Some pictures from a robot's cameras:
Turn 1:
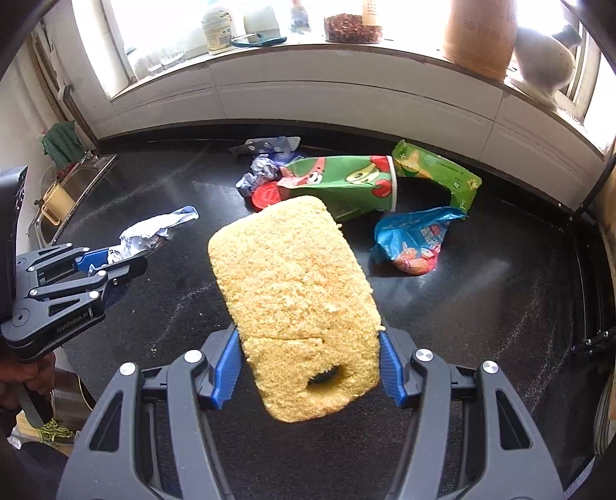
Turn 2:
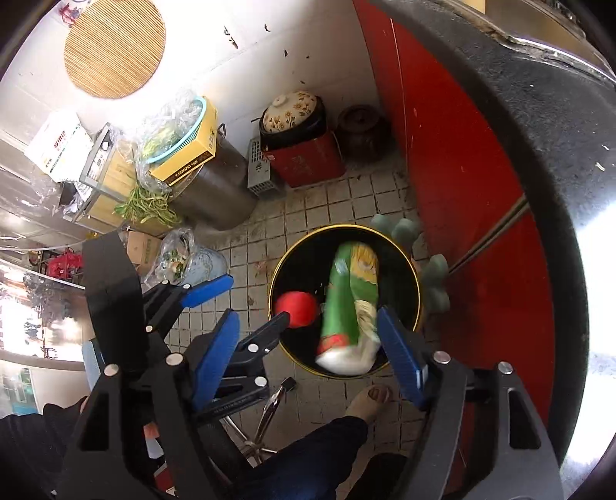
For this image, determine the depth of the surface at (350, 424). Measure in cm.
55.5 cm.

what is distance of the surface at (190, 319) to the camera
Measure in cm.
107.9 cm.

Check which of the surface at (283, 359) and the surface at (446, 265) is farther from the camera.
The surface at (283, 359).

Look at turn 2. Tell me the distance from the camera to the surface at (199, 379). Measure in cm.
6.8 cm.

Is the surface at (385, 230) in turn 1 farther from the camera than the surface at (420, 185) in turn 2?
No.

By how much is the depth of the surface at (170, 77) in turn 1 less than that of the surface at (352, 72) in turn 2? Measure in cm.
38.6 cm.

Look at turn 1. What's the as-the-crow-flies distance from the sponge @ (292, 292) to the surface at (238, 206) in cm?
24.2 cm.

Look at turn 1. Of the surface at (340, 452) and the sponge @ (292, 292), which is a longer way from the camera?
The surface at (340, 452).

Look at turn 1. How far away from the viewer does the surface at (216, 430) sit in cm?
16.8 cm.

